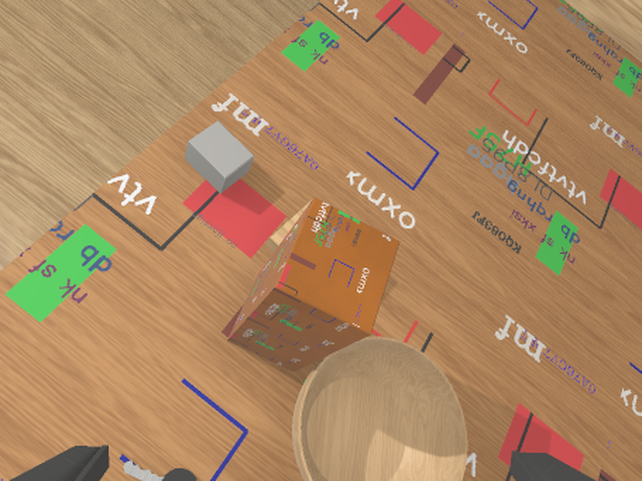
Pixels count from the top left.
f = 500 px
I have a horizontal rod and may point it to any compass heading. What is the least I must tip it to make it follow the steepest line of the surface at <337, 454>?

0°

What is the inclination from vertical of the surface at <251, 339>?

0°

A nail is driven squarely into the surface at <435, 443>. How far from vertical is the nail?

65°

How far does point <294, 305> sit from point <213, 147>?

208 millimeters

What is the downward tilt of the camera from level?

60°

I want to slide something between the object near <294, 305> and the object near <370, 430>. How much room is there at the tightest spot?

4 millimeters

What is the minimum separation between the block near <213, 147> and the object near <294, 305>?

84 millimeters

